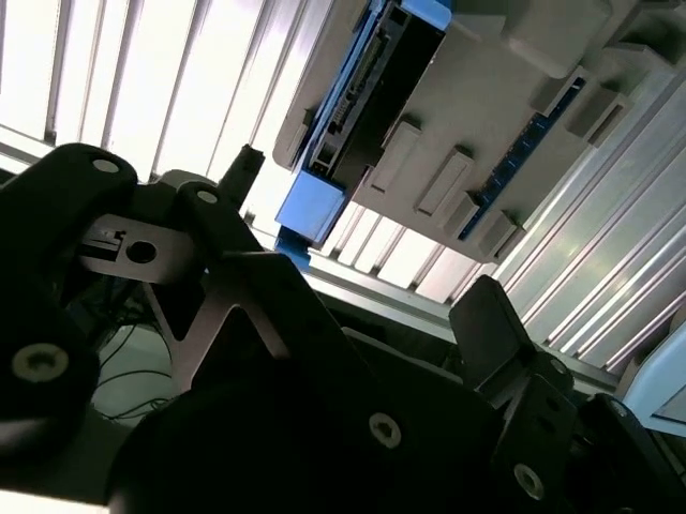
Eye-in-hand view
Prompt: The spot at (293, 341) and the spot at (669, 281): distance? Measure in m. Tell me briefly.
Response: My estimate is 0.442 metres.

Prompt: Estimate the true distance between the spot at (269, 344) and the spot at (182, 363). Measure in m. Tell me briefly.
Response: About 0.034 metres, straight-line.

Prompt: Is the camera more than 0.05 metres away from the spot at (293, 341)? (yes/no)
Response: yes

Prompt: what depth is the spot at (177, 277) at
Measure in m. Tell me briefly.
Response: I'd say 0.107 metres.

Prompt: Compare the depth of the spot at (269, 344) and the spot at (669, 281). Which is farther? Tell me briefly.
Response: The spot at (669, 281) is further away.

Prompt: Not the pixel distance, the real one: how far is the spot at (401, 377) from the spot at (177, 277)? Measure in m. Tell me briefly.
Response: Estimated: 0.061 metres.

Prompt: How far does the camera sit from the spot at (73, 209)? Measure in m. Tell me briefly.
Response: I'd estimate 0.079 metres.

Prompt: Camera distance of the spot at (401, 377)? Measure in m. Tell me briefly.
Response: It's 0.085 metres away.

